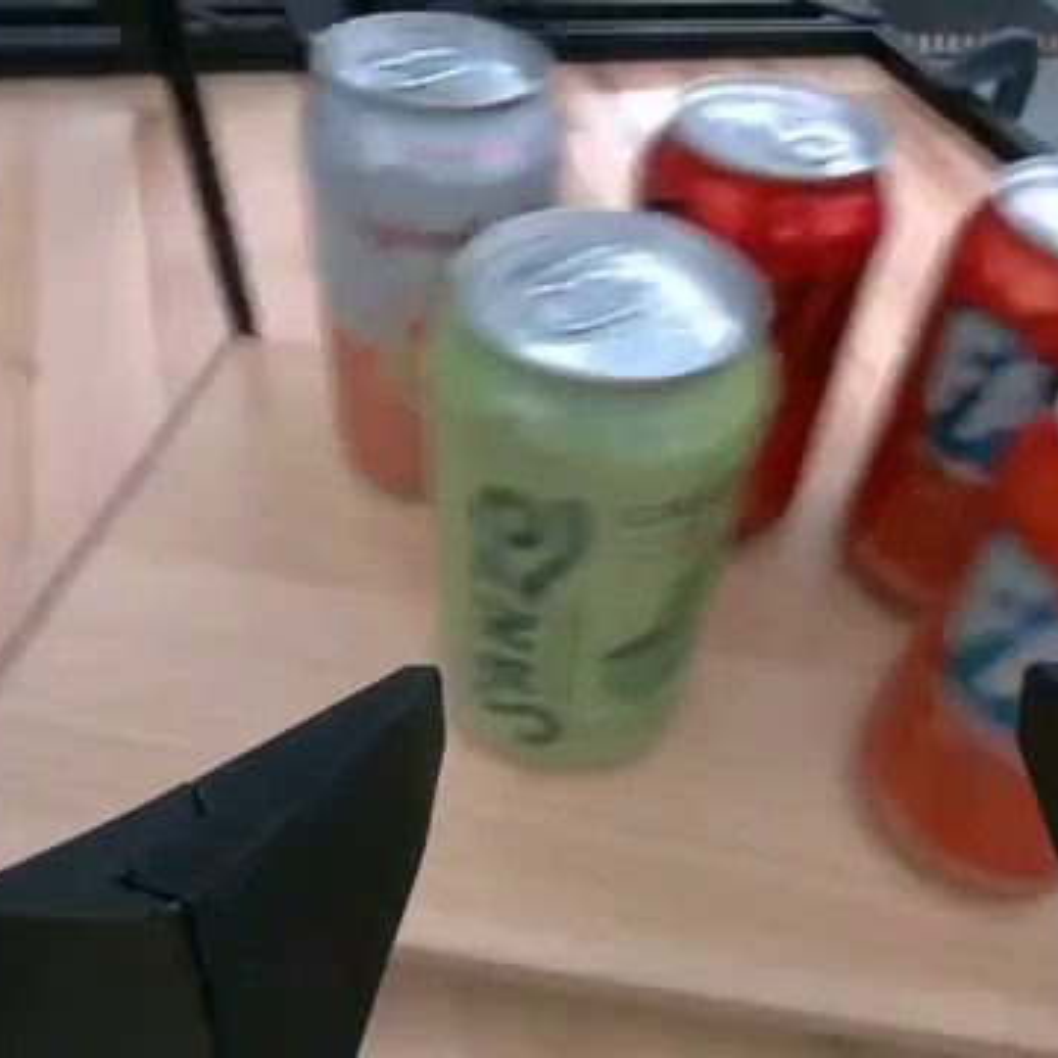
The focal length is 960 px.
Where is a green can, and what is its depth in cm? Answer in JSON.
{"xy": [598, 357], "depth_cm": 16.0}
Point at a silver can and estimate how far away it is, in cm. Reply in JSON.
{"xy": [430, 119], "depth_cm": 21.6}
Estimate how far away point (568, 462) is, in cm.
16.5
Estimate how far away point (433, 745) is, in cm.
10.2
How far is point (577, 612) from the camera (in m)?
0.194
